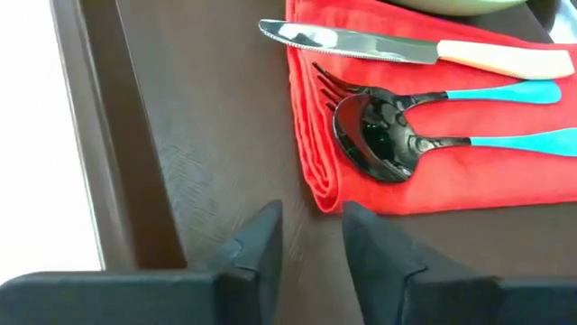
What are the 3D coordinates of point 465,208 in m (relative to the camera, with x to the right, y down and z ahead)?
(0.089, 0.022, 0.148)

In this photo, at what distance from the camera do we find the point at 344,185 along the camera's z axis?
0.122m

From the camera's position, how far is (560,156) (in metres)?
0.174

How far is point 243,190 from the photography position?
0.408 ft

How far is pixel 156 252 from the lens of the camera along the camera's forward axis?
0.109 meters

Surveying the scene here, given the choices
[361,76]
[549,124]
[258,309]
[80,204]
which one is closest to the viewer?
[258,309]

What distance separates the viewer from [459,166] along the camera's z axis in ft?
0.494

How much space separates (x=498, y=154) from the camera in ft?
0.529

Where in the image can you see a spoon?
(379, 143)

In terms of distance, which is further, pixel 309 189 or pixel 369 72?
pixel 369 72

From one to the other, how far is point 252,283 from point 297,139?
0.085 meters

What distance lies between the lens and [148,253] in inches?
4.25

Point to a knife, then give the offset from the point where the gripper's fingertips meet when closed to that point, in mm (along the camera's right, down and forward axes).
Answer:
(407, 50), offset (55, -83, 51)

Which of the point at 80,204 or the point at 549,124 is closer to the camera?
the point at 80,204

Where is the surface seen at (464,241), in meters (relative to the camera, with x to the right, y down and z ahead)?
(0.087, 0.038, 0.144)

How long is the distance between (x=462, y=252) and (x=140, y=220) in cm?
14.7

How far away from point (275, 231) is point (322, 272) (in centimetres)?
4.6

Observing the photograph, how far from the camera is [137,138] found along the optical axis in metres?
0.119

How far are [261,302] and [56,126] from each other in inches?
4.16

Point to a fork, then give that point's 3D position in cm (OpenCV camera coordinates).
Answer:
(469, 93), at (10.5, -4.2, 16.9)
